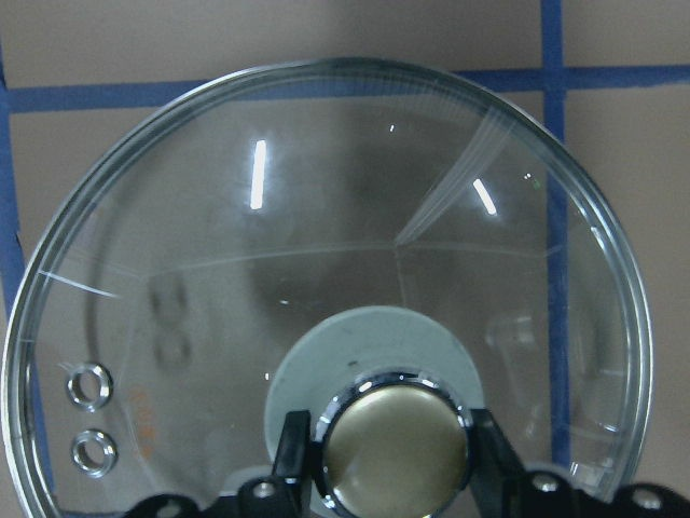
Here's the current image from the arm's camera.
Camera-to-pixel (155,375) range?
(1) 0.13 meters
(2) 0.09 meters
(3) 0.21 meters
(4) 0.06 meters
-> 3
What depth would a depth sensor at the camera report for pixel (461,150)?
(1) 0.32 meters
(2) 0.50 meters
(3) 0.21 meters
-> 3
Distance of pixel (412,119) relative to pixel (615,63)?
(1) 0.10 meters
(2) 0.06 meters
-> 1
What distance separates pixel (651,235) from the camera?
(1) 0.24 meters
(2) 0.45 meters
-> 1
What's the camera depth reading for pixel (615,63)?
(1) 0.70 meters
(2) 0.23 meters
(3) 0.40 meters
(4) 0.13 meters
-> 2
